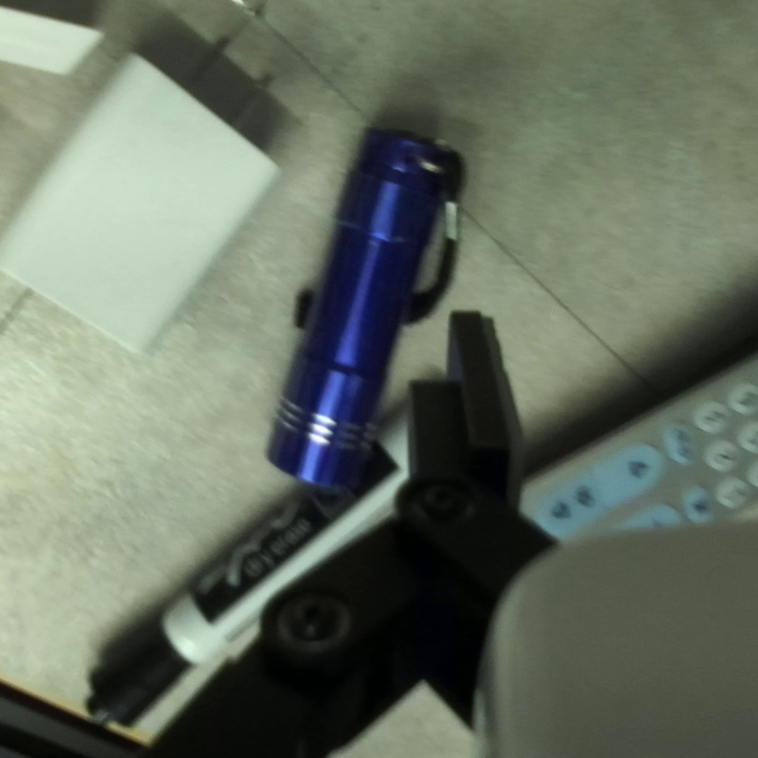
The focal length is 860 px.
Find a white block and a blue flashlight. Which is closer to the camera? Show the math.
White block: at (157, 179), depth ≈ 18.1 cm
Blue flashlight: at (404, 179), depth ≈ 20.1 cm
Depths: 18.1 < 20.1
Closer: white block
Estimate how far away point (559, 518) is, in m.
0.250
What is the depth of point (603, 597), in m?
0.075
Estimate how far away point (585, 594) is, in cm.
7.6
